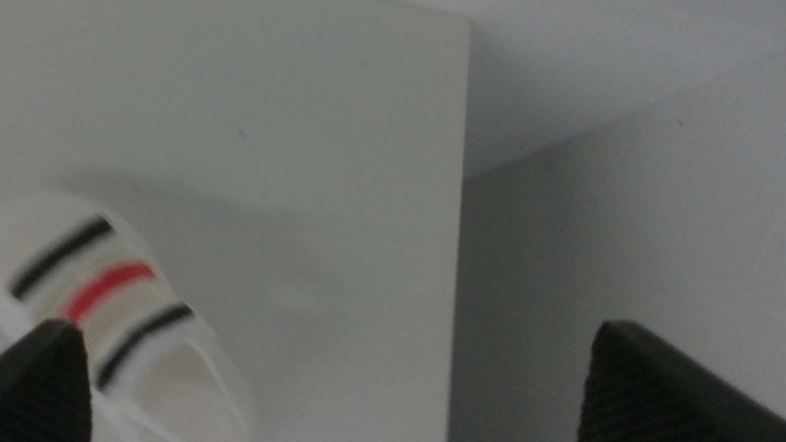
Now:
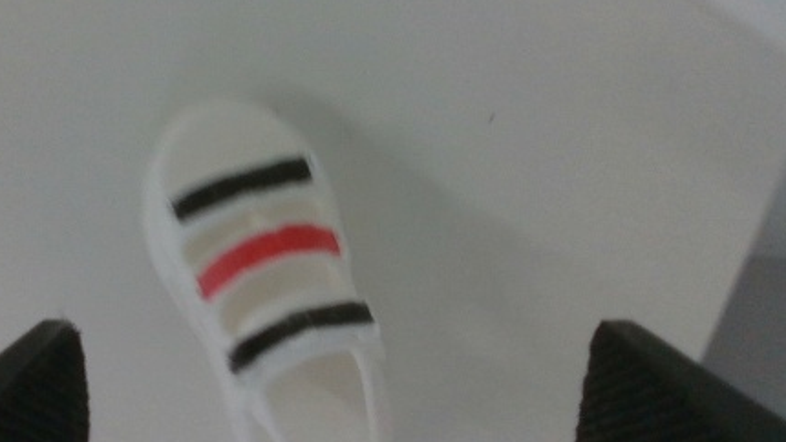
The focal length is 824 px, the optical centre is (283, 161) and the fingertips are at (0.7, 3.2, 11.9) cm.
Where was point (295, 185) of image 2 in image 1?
[101, 239]
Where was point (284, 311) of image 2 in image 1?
[124, 333]
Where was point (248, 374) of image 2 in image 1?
[114, 389]
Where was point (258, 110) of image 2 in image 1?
[55, 194]
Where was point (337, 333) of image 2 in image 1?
[169, 332]
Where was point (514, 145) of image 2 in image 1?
[266, 147]
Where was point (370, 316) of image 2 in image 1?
[189, 310]
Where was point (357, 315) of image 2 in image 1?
[178, 313]
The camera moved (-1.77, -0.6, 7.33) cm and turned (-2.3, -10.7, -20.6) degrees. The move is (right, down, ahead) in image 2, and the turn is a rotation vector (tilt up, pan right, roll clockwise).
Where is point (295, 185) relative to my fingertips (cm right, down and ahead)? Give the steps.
In image 1: (101, 239)
Lens distortion: small
With the camera's turn undone = (101, 239) rotated by (2.3, 10.7, 20.6) degrees = (245, 165)
Shift in x = 245 − 295 = -50 px
Pixels from centre = 245 − 283 = -38 px
Depth = (focal length × move right − pixels from centre × move ahead) / shift = (824 × (-1.77) − (-38) × 7.33) / (-50) = (-1458.48 − (-278.54)) / (-50) = -1179.94 / (-50) = 23.6 cm
Right of the camera = (x − centre x) × depth / focal length = (295 − 283) × 23.6 / 824 = 0.3 cm
Down from the camera = (y − centre y) × depth / focal length = (185 − 161) × 23.6 / 824 = 0.7 cm
Offset = (right, down, depth) − fingertips = (0.3, 0.7, 23.6) − (0.7, 3.2, 11.9) = (-0.4, -2.5, 11.7) cm
Between the fingers? no
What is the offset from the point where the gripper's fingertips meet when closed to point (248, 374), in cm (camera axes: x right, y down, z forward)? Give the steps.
In image 1: (114, 389)
Lens distortion: small
With the camera's turn undone = (114, 389) rotated by (2.3, 10.7, 20.6) degrees = (207, 304)
Shift in y = 304 − 374 = -70 px
Pixels from centre = 304 − 161 = 143 px
Depth = (focal length × move down − pixels from centre × move ahead) / shift = (824 × (-0.6) − 143 × 7.33) / (-70) = (-494.4 − 1048.19) / (-70) = -1542.59 / (-70) = 22.0 cm
Right of the camera = (x − centre x) × depth / focal length = (248 − 283) × 22.0 / 824 = -0.9 cm
Down from the camera = (y − centre y) × depth / focal length = (374 − 161) × 22.0 / 824 = 5.7 cm
Offset = (right, down, depth) − fingertips = (-0.9, 5.7, 22.0) − (0.7, 3.2, 11.9) = (-1.6, 2.5, 10.1) cm
Between the fingers? no
